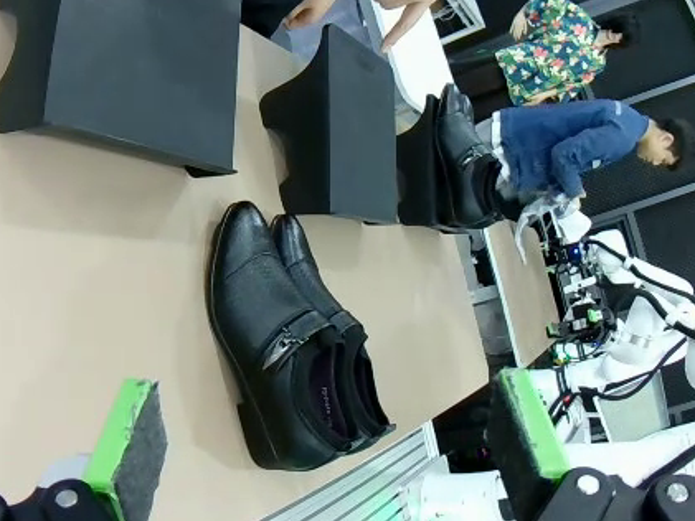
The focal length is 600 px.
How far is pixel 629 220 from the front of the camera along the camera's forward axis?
15.044 ft

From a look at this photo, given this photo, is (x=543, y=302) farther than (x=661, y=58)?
No

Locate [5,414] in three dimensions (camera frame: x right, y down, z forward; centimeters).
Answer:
(-22.4, 10.5, 34.2)

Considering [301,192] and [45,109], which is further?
[301,192]

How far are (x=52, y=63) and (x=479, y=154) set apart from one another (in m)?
0.849

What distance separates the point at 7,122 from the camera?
15.02 inches

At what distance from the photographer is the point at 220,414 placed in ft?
1.738

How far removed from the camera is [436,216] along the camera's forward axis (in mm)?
1063

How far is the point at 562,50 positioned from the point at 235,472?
131.90 inches

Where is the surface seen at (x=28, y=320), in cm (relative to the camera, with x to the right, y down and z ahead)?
(-22.4, 4.5, 38.0)

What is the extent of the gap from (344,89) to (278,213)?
0.181 m

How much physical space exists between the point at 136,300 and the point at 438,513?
846 millimetres

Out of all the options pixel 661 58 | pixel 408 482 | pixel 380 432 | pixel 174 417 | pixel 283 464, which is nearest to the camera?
pixel 174 417

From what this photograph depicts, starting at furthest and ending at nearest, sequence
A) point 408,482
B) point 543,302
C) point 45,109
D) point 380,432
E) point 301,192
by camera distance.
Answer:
point 543,302
point 408,482
point 301,192
point 380,432
point 45,109

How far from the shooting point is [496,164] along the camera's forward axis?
1.088 m

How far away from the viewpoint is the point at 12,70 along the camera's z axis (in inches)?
15.15

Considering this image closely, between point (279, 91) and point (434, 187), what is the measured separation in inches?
16.49

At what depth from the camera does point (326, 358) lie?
0.556 m

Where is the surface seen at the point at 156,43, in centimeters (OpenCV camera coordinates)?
(-15.8, -17.8, 45.3)

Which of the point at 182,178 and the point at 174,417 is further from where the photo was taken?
the point at 182,178

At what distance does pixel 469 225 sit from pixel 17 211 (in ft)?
2.769

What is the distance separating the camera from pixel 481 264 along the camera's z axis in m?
2.243

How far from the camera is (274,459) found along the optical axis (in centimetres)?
54.0
